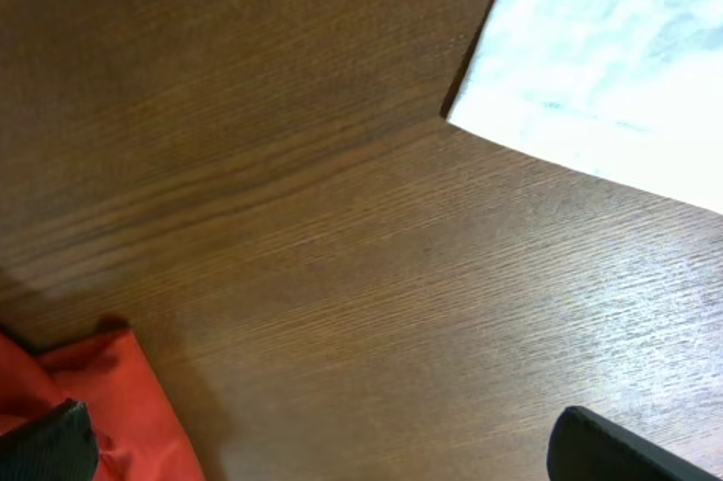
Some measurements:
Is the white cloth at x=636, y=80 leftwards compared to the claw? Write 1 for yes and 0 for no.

0

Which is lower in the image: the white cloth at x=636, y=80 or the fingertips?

The fingertips are lower in the image.

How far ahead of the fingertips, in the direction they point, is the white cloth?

Roughly 17.1 cm ahead of the tips.

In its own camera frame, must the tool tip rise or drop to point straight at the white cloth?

Should be up.

